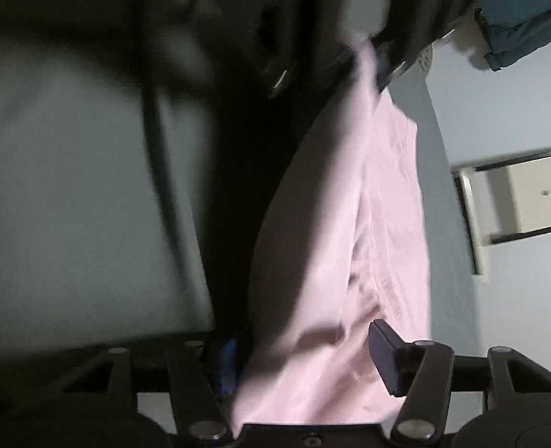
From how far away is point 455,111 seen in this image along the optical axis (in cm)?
142.6

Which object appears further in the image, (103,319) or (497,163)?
(497,163)

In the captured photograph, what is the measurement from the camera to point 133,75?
0.13 meters

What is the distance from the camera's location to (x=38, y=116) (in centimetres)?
9.7

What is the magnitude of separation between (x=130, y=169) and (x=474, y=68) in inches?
66.02

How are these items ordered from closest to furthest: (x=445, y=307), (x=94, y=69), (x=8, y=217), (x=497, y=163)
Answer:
(x=8, y=217), (x=94, y=69), (x=445, y=307), (x=497, y=163)

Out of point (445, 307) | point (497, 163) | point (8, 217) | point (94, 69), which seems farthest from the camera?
point (497, 163)

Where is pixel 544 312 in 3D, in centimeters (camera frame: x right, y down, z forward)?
(129.0, 41.5, 131.1)

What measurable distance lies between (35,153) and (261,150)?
0.11 metres

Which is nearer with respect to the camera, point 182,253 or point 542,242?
point 182,253

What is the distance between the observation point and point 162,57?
0.14 meters

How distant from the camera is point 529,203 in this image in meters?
1.23

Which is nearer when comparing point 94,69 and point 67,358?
point 67,358

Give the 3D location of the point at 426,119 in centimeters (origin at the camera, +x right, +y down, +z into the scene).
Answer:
(23.1, -16.7, 49.9)

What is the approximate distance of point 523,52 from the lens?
1086 millimetres

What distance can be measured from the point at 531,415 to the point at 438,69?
1.73m

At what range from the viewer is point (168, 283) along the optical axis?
12.7 cm

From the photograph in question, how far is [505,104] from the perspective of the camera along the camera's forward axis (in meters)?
1.27

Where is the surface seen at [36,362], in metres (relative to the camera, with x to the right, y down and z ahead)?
(-0.073, 0.039, 0.083)

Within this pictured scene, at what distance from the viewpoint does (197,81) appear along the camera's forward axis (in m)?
0.15

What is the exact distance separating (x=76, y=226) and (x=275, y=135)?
0.395ft

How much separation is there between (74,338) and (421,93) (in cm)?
57.1

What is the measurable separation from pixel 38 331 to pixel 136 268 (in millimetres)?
43
